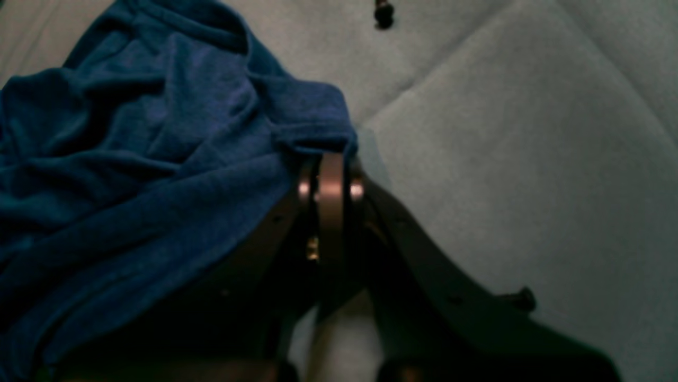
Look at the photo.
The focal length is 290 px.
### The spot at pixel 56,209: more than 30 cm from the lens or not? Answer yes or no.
no

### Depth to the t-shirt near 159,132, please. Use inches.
5.4 in

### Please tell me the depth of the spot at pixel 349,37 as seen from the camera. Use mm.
138 mm

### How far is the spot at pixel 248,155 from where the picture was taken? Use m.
0.125 m

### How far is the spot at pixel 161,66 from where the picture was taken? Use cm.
14.5 cm

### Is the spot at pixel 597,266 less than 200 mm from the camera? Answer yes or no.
yes

